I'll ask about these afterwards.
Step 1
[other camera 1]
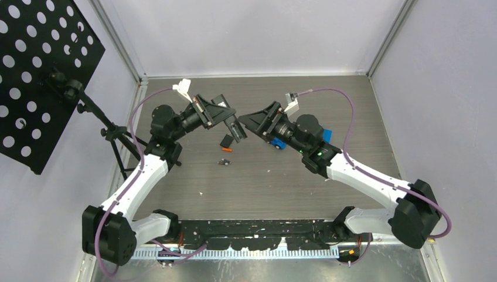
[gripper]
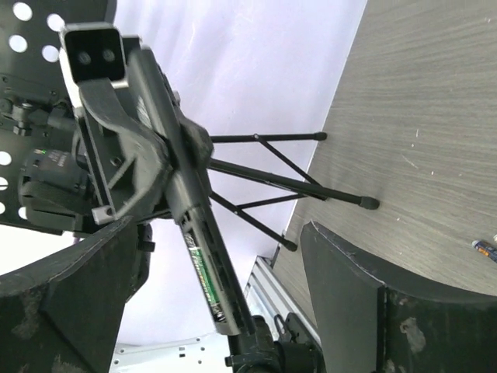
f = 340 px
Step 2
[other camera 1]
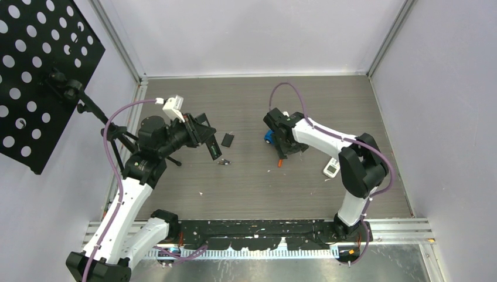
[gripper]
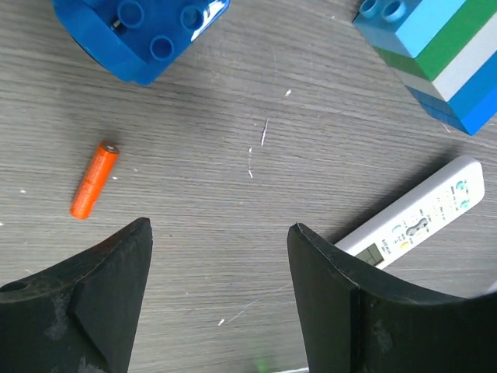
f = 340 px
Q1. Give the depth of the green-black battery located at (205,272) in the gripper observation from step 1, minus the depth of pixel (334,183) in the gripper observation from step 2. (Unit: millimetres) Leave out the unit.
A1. -78

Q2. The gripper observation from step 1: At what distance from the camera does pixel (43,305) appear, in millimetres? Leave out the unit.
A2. 69

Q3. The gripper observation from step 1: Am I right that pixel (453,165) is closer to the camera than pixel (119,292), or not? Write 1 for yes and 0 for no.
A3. 0

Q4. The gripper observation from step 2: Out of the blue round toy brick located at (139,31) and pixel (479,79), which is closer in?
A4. blue round toy brick located at (139,31)

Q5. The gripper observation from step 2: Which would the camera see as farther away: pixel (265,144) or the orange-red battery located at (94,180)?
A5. pixel (265,144)

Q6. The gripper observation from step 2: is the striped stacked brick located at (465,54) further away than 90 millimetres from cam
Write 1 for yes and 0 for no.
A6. 1

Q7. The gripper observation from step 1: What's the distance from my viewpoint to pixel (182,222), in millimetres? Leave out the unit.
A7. 170

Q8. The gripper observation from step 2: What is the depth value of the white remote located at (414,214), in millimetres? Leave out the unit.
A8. 250

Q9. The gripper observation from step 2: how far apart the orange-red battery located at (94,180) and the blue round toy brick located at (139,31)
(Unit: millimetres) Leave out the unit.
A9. 77

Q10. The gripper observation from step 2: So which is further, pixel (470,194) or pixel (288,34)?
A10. pixel (470,194)

